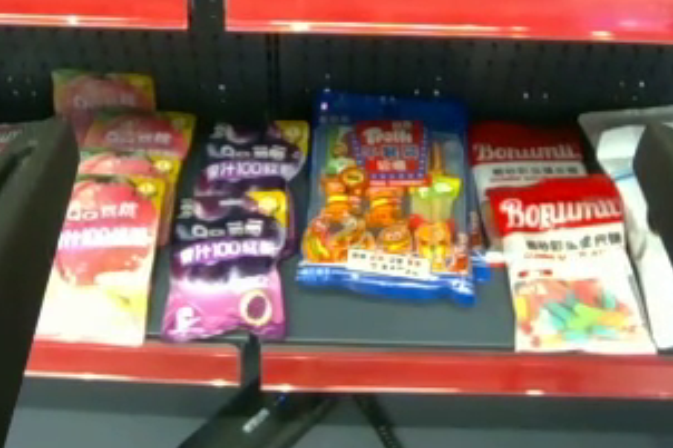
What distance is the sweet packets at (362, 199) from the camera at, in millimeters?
708

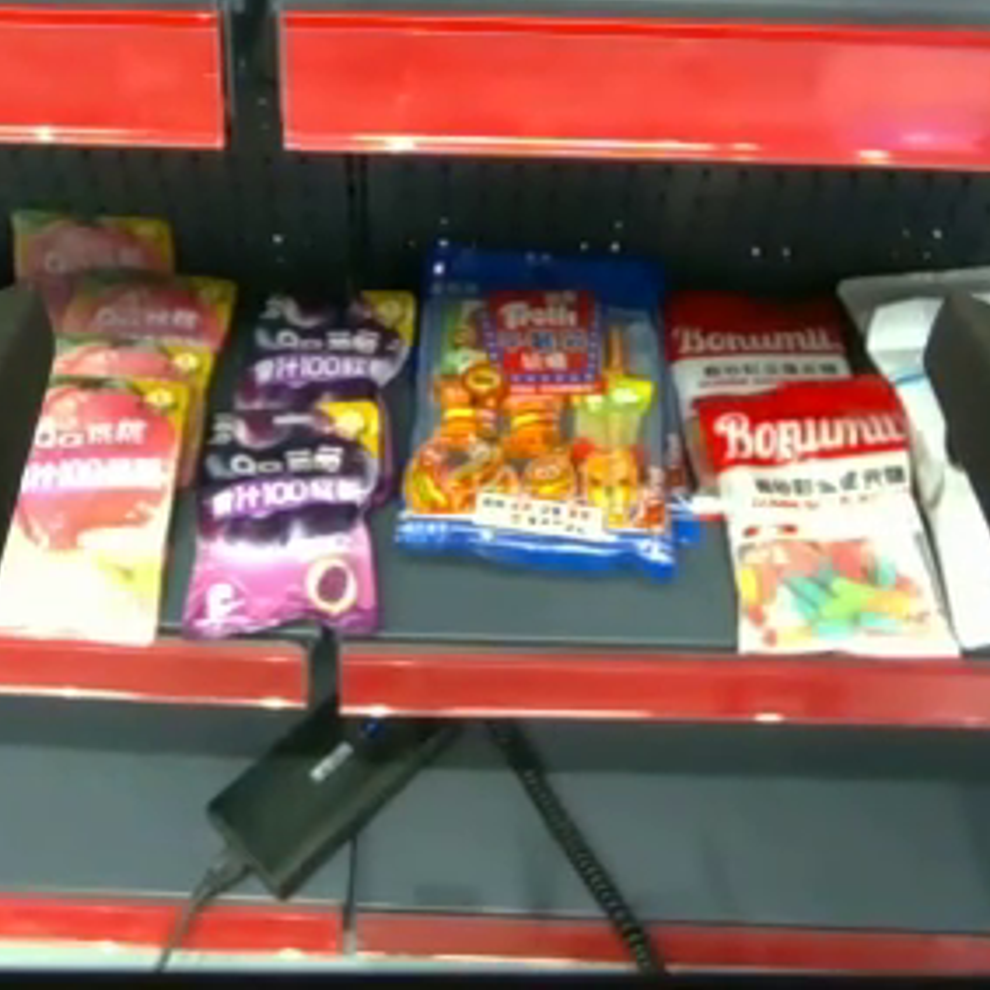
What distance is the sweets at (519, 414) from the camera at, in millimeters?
709

